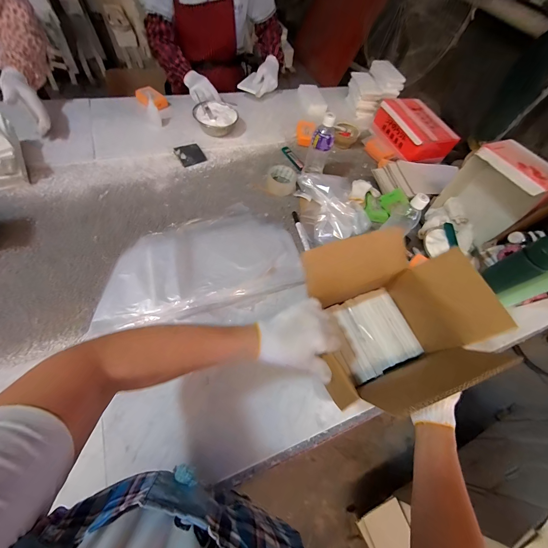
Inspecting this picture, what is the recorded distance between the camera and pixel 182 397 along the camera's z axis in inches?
19.25

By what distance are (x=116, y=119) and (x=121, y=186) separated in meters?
0.296

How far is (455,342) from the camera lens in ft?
1.538

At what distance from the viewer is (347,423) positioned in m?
0.516

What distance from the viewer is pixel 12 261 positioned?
22.79 inches

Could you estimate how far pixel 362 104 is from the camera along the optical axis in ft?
3.545

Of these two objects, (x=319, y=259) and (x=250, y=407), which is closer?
(x=319, y=259)

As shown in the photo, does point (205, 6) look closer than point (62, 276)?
No

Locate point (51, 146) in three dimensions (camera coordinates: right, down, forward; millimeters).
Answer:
(-661, -379, 759)

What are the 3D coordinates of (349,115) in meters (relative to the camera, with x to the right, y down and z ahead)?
(0.334, -0.704, 1.132)

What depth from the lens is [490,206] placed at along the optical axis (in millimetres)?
844

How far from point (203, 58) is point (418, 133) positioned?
935mm

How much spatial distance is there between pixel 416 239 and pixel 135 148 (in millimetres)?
911

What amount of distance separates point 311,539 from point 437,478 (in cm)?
111.5

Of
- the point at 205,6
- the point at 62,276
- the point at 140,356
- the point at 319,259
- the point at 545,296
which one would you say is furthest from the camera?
the point at 205,6

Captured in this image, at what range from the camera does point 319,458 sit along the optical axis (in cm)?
117.9

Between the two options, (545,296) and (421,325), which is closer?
(421,325)

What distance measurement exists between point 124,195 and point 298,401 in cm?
70.3

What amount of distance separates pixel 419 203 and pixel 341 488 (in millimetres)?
1247

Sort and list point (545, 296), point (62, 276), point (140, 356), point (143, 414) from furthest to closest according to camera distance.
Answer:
point (545, 296)
point (62, 276)
point (143, 414)
point (140, 356)

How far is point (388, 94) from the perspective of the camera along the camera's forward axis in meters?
1.067

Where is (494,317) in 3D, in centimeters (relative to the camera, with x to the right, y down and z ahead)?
(36.3, 7.3, 42.1)

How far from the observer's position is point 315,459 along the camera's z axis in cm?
117.4
